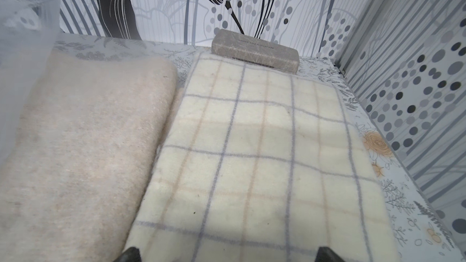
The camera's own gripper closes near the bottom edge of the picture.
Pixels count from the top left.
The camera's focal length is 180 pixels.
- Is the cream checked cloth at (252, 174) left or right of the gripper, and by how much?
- 0.8 in right
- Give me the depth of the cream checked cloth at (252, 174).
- 6.2 in
